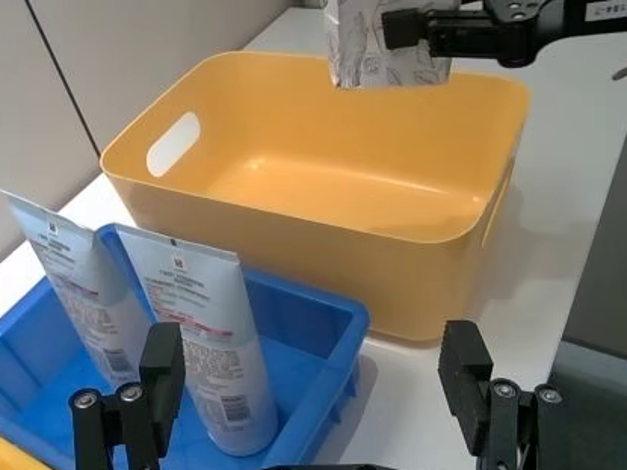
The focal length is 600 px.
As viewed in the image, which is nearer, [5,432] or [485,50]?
[485,50]

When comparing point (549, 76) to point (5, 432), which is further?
point (549, 76)

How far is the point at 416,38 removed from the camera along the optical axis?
0.312 metres

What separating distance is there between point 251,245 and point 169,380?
0.262m

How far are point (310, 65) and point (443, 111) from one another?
11.4 cm

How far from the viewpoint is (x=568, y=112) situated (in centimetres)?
64.6

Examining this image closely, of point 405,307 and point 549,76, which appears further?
point 549,76

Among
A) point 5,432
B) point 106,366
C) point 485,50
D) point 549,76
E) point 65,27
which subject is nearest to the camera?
point 485,50

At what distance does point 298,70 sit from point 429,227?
17.3 centimetres

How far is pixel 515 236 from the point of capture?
510 mm

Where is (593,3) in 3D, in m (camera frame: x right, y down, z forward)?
(0.132, -0.109, 0.292)

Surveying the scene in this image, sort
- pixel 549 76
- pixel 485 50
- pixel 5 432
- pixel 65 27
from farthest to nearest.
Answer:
pixel 549 76, pixel 65 27, pixel 5 432, pixel 485 50

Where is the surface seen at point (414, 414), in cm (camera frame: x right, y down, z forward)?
(6.8, 12.1, 39.4)

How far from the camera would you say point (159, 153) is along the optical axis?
60.9cm

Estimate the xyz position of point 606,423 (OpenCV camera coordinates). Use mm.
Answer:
(576, 372, 1161)

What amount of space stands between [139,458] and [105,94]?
58.4 cm

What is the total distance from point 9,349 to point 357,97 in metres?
0.332

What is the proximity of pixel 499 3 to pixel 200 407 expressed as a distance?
278 mm

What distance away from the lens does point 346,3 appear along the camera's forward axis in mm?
310

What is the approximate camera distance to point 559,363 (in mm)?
1273

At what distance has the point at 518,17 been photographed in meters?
0.287

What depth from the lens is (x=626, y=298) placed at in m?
1.082

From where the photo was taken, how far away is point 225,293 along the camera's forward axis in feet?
0.944
